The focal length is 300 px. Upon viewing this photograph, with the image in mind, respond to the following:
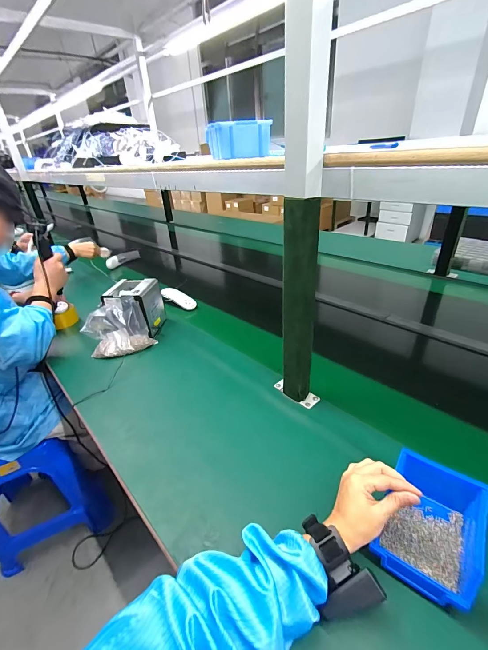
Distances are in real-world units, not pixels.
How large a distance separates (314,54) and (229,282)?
2.019 meters

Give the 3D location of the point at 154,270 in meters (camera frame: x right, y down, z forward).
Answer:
(-0.605, -0.362, 2.030)

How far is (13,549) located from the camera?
3.118 ft

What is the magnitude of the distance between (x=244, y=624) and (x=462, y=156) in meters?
0.531

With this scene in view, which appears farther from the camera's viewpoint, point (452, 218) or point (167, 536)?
point (452, 218)

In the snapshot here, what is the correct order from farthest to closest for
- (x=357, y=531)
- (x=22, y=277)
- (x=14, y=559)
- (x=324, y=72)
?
(x=22, y=277)
(x=14, y=559)
(x=324, y=72)
(x=357, y=531)

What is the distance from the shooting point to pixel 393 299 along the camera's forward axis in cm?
247.1

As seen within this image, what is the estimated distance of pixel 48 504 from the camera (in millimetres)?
1115

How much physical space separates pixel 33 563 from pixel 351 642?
3.766ft

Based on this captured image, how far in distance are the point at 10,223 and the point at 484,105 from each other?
1406 millimetres

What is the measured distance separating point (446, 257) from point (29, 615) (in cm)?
176.1

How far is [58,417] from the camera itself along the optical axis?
35.44 inches

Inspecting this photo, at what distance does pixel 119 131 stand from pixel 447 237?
50.80 inches

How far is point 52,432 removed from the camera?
90.1 cm

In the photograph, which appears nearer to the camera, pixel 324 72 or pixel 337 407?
pixel 324 72

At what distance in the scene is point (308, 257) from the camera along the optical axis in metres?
0.483

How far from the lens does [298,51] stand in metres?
0.362

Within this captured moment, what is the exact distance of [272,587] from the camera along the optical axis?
0.990ft

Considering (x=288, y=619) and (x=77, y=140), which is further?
(x=77, y=140)

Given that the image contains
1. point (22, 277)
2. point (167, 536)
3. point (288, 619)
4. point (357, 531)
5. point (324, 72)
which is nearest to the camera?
point (288, 619)

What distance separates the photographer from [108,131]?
3.947 feet

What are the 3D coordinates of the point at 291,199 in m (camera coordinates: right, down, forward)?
(0.069, -0.185, 0.448)

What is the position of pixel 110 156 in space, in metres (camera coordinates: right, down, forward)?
(-0.513, -0.645, 1.162)
